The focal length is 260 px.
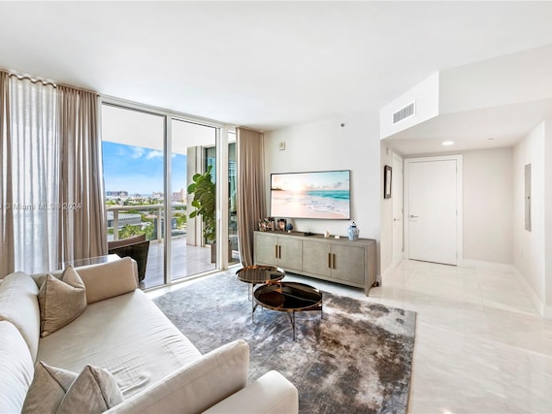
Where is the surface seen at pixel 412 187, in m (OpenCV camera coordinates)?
(2.69, -0.38, 5.31)

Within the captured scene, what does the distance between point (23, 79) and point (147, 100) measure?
116cm

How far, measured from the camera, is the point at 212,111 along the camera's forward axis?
148 inches

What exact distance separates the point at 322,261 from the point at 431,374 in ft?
6.55

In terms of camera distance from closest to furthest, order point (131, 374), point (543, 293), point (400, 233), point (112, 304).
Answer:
point (131, 374) → point (112, 304) → point (543, 293) → point (400, 233)

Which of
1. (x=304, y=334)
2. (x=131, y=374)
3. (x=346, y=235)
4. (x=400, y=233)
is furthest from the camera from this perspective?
(x=400, y=233)

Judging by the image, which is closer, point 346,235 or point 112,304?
point 112,304

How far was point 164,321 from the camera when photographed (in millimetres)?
1836

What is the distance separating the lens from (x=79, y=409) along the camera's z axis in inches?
28.5

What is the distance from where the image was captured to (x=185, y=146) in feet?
13.7

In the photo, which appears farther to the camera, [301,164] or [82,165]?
[301,164]

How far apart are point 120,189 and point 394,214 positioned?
4.39 metres

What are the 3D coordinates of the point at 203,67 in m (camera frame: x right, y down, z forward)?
(-0.69, -1.32, 2.49)

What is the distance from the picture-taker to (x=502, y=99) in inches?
95.8

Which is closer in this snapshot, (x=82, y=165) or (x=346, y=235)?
(x=82, y=165)

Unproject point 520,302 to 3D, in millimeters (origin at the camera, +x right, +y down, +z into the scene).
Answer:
(2944, 1158, 3284)

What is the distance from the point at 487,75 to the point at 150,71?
3124 mm

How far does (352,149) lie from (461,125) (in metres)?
1.37

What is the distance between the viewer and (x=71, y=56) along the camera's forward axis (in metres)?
2.23

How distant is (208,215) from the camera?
4.46 m

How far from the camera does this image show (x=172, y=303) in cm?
314

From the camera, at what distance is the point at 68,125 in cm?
279

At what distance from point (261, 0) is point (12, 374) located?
2.22m
